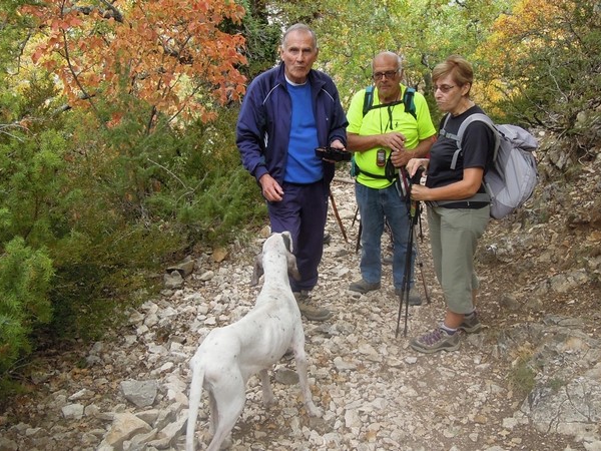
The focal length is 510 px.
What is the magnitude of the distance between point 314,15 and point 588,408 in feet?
32.4

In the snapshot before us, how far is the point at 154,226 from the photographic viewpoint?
5.77 m

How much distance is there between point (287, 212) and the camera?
13.8ft

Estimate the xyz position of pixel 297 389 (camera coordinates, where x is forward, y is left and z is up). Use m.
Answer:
(3.95, 0.02, -1.27)

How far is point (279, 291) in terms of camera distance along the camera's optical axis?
3.56 meters

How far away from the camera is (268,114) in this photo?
13.1 ft

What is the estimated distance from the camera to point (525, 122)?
22.3ft

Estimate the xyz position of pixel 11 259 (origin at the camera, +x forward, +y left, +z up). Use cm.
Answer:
(249, 141, -16)

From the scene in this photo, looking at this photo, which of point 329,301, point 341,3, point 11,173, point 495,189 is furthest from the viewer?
point 341,3

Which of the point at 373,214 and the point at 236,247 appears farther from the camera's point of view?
the point at 236,247

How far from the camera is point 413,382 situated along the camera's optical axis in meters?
4.04

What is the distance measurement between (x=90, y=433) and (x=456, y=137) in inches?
126

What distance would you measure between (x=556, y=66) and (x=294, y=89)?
14.1 feet

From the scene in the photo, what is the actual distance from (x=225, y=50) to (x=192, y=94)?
0.86 m

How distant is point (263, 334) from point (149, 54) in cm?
505

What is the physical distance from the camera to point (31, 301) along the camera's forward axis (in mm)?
2864

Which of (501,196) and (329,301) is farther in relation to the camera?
(329,301)

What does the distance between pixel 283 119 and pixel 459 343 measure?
7.80 ft

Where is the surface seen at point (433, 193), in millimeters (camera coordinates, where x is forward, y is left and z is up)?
(3717, -973, 231)

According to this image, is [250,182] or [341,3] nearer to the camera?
[250,182]

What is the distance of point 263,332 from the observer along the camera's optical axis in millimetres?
3146

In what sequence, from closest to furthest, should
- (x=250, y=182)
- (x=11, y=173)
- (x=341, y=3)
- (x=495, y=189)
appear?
(x=11, y=173) → (x=495, y=189) → (x=250, y=182) → (x=341, y=3)

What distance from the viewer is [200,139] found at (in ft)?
24.2
